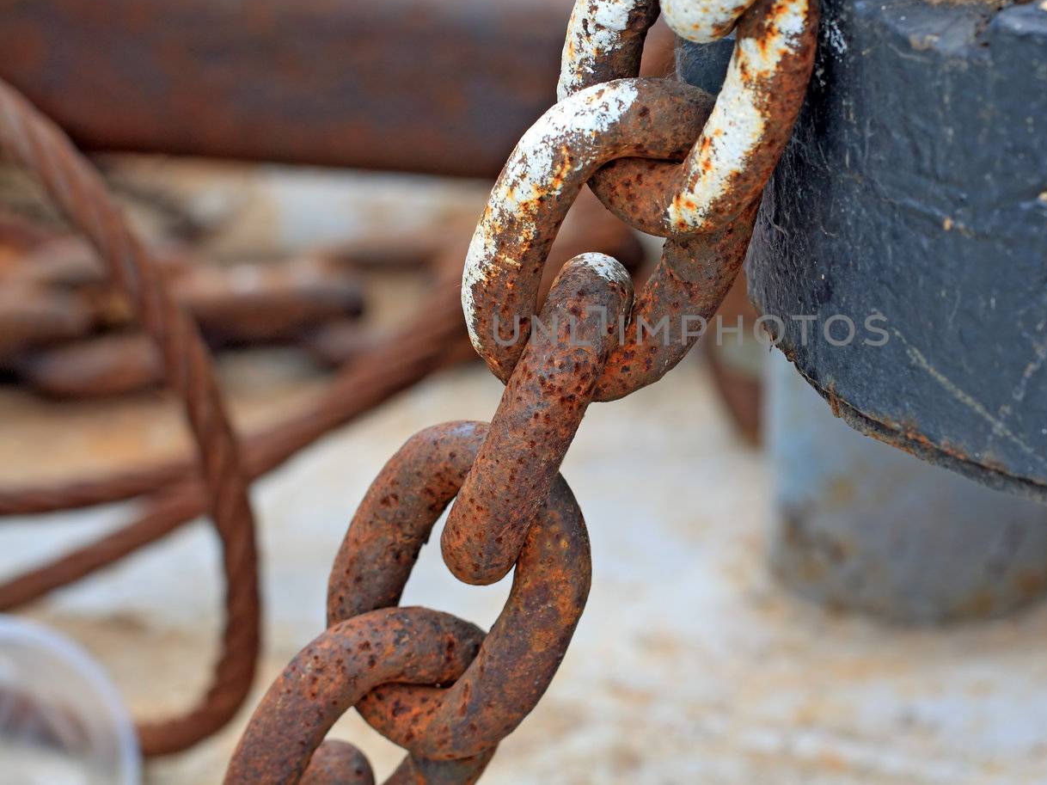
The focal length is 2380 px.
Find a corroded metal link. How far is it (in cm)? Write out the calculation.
Location: (536, 418)
Opposite edges: (462, 580), (611, 259)
Apparent size = sqrt((611 - 462)^2 + (580 - 259)^2) = 354 px
True size: about 9.5 cm
Depth = focal length * true size / apparent size = 2380 * 9.5 / 354 = 63.9 cm
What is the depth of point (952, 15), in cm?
59.7
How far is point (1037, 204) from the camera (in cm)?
57.7
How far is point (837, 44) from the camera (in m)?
0.609
